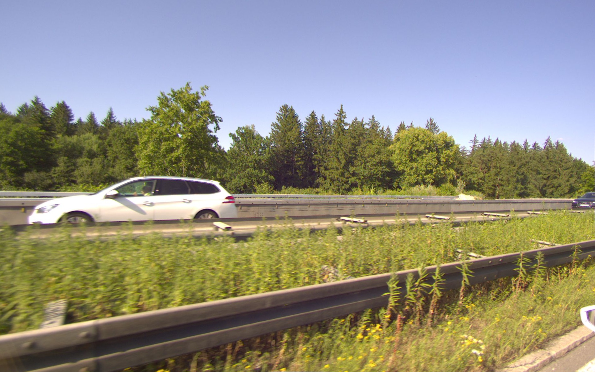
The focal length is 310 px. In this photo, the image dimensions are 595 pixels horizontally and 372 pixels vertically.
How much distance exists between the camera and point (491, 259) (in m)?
3.54

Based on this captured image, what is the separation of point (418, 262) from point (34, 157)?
3036 inches

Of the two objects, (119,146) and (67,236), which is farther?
(119,146)

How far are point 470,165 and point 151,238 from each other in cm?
8881

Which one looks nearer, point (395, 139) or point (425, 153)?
point (425, 153)

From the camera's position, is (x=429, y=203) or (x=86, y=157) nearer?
(x=429, y=203)

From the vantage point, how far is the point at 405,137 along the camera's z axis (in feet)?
224

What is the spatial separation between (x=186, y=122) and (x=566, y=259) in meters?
17.1

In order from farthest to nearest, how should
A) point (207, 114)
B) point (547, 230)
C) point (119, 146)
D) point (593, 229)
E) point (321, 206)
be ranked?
point (119, 146) → point (207, 114) → point (321, 206) → point (593, 229) → point (547, 230)

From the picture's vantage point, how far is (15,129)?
57.4m

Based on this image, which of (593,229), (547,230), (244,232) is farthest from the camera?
(593,229)

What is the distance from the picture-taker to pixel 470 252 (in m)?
3.57

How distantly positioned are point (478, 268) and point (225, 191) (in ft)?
21.2

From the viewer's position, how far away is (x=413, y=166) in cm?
6594

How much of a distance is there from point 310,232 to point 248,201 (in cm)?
473

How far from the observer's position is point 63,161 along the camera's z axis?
199 ft

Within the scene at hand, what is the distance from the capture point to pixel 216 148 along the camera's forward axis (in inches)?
805

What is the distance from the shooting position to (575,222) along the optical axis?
19.1 ft

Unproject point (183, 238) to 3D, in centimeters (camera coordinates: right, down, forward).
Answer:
(-98, 41, 257)

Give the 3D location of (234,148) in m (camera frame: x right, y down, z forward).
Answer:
(-15.61, -9.19, 73.07)

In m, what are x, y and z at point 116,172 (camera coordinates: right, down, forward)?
(-41.32, -3.44, 68.63)

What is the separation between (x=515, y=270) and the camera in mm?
4019

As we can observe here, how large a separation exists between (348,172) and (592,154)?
45.5m
